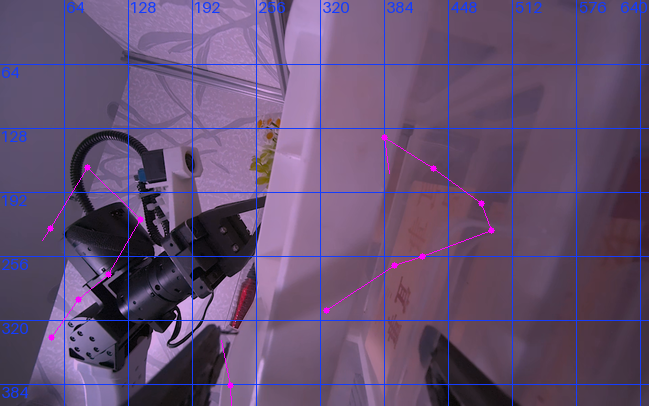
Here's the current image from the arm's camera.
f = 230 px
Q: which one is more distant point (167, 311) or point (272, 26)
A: point (272, 26)
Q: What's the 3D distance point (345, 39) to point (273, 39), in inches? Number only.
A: 20.5
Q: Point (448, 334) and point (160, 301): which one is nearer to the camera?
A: point (448, 334)
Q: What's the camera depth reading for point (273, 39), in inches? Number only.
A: 19.1
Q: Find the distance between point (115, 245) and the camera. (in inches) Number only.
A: 9.2
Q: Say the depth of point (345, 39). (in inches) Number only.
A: 2.4
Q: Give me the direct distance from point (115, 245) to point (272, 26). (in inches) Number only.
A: 17.6
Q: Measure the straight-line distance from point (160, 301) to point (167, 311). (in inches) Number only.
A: 1.0
